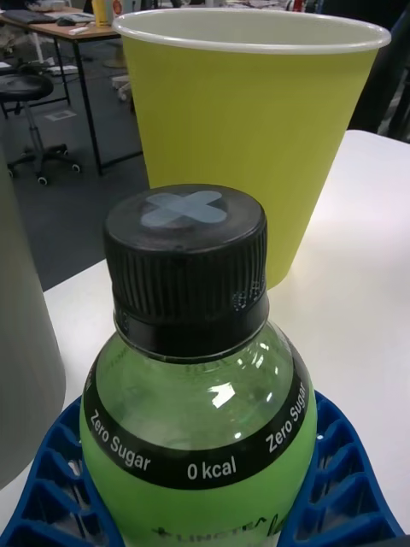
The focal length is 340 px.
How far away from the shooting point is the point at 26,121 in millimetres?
2621

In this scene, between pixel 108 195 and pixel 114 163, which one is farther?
pixel 114 163

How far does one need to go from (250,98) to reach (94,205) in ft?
5.642

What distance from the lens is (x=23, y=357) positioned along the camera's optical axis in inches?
7.56

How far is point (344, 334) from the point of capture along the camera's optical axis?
327mm

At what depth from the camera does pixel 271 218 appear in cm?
28.6

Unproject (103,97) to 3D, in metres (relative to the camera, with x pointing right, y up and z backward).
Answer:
(-0.919, 1.630, -3.060)

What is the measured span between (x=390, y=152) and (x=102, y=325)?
0.638 meters

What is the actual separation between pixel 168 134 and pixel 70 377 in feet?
0.703

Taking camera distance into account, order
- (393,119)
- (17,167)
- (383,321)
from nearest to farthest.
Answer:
(383,321) → (393,119) → (17,167)

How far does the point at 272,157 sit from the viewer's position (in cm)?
24.0

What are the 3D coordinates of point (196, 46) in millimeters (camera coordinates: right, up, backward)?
(-4, 130, -190)

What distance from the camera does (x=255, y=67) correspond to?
0.631 feet

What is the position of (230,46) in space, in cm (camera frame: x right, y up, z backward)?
(1.5, 12.7, -18.5)

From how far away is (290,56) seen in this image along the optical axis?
0.617 ft

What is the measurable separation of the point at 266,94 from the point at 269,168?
0.178 feet

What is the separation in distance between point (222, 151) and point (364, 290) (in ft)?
0.779

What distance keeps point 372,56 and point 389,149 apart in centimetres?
52.3

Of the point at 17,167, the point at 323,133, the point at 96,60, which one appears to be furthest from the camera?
the point at 96,60

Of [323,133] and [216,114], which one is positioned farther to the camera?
[323,133]

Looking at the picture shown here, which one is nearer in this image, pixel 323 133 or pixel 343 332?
pixel 323 133

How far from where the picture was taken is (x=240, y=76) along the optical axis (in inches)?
7.73

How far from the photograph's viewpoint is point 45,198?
1.828 meters
